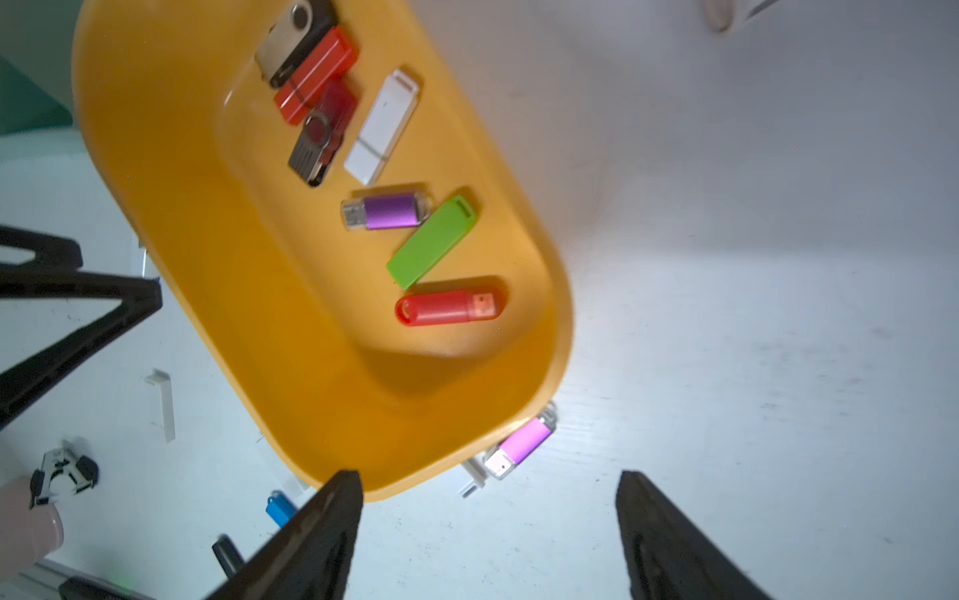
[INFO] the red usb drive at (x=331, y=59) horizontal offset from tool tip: Left by 7.8 cm
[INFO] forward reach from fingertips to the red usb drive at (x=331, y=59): 14.4 cm
